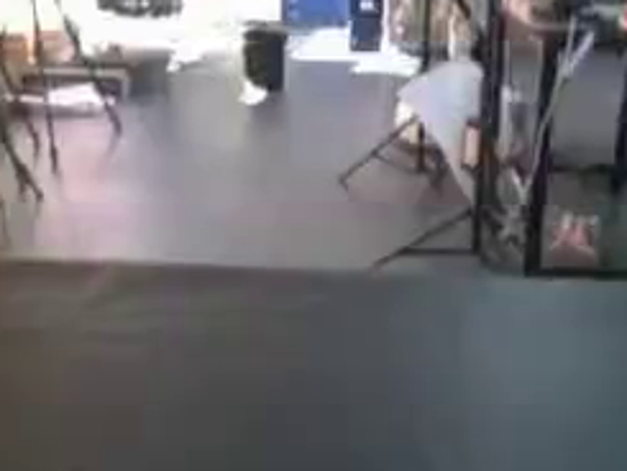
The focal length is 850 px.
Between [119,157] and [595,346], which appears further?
[119,157]

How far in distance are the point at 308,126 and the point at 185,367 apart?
13.988ft

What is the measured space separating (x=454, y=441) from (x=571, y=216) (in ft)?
8.72

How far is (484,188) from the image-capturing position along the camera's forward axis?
241.2cm

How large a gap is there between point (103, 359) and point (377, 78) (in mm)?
5612

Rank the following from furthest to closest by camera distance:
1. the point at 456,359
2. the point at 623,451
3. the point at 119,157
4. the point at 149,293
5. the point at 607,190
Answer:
the point at 119,157 → the point at 607,190 → the point at 149,293 → the point at 456,359 → the point at 623,451

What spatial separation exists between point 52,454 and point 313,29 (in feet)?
23.42

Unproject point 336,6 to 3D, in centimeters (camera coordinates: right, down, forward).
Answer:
(19.0, -188.4, 726.3)

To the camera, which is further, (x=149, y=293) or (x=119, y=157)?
(x=119, y=157)

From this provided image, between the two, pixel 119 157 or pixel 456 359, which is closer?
pixel 456 359

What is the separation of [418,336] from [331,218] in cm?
272.9

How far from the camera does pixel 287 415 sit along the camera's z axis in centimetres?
45.1

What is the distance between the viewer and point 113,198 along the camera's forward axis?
11.698 feet

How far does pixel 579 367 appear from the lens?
494mm

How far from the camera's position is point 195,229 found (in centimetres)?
317.3

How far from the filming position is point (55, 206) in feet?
11.36

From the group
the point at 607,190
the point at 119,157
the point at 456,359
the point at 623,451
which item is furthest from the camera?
the point at 119,157

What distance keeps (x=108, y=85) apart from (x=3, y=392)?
5390mm

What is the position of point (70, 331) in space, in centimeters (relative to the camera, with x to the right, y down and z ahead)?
(-15.9, 6.3, 55.0)

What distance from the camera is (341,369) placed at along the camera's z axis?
0.50 meters

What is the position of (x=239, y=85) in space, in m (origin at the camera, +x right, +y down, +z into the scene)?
(-0.494, -0.978, 5.751)

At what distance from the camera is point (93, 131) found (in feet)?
15.18

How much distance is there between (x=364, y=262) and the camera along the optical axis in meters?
2.82
